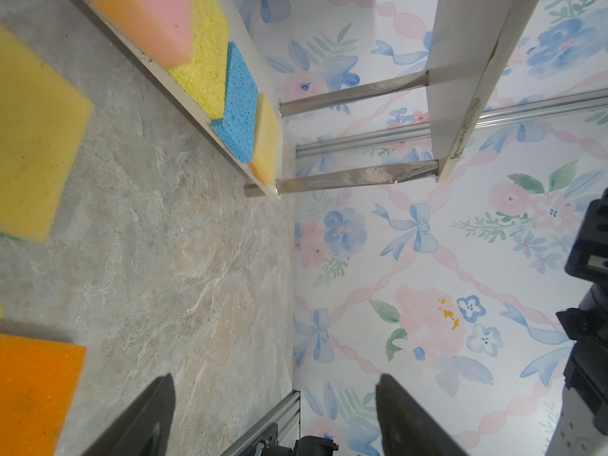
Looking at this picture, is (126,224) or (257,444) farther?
(257,444)

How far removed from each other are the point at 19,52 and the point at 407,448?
28.6 cm

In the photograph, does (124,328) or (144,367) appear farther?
(144,367)

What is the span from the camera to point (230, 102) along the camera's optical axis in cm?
32.5

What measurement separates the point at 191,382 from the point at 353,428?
22.79 inches

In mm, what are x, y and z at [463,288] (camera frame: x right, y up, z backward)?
(411, -149, -765)

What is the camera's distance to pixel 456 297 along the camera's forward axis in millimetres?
763

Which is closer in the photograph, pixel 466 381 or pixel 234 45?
pixel 234 45

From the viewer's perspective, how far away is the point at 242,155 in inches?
14.11

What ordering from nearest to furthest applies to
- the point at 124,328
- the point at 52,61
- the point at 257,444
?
1. the point at 52,61
2. the point at 124,328
3. the point at 257,444

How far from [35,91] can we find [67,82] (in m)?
0.027

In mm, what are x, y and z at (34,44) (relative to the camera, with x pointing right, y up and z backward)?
(-207, 132, -190)

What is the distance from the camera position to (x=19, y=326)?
168 millimetres

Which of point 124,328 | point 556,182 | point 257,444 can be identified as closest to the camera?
point 124,328

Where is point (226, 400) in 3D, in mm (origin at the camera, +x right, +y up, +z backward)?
(-126, -257, -418)

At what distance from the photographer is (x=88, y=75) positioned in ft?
0.756

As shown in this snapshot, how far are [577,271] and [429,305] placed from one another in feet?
1.902

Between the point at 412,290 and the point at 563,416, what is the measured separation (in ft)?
1.505

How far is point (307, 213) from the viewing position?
94.1 centimetres

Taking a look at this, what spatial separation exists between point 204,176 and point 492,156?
2.666ft

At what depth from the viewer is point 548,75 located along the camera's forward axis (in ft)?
2.409

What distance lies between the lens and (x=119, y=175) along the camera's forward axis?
0.834ft

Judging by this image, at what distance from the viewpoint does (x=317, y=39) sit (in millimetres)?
616
